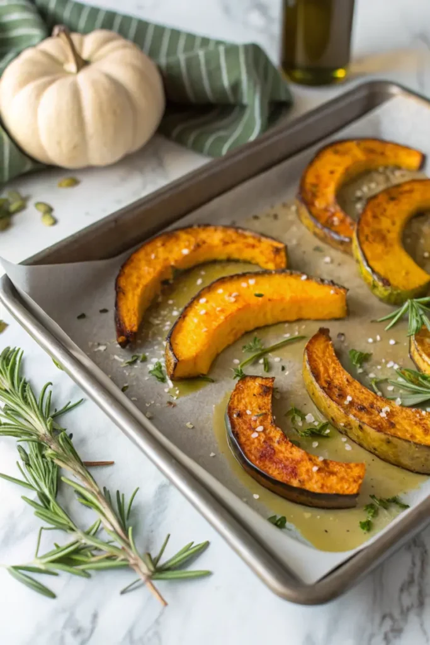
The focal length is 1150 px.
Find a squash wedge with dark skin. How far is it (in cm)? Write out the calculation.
Location: (244, 315)
Edge pixels: (165, 346), (333, 283)
Size in the image = √((333 − 165)² + (346 − 283)²) = 179 px
Actual size ≈ 11.8 cm
Distance from the camera = focal length × actual size ÷ size in the image = 1150 × 11.8 ÷ 179 = 75.8 cm
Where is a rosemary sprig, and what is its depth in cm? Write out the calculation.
Location: (262, 353)
Edge pixels: (233, 372), (305, 336)
Size in the image = √((305 − 233)² + (372 − 336)²) = 80 px
Actual size ≈ 5.2 cm
Distance from the camera = focal length × actual size ÷ size in the image = 1150 × 5.2 ÷ 80 = 74.8 cm
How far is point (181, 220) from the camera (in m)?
0.825
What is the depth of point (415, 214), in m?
0.831
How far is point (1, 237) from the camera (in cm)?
85.0
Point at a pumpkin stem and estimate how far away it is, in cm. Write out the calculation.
Location: (70, 47)
Edge pixels: (57, 24), (80, 69)
Size in the image = √((80 − 57)² + (69 − 24)²) = 51 px
Actual size ≈ 3.7 cm
Distance from the camera = focal length × actual size ÷ size in the image = 1150 × 3.7 ÷ 51 = 83.4 cm
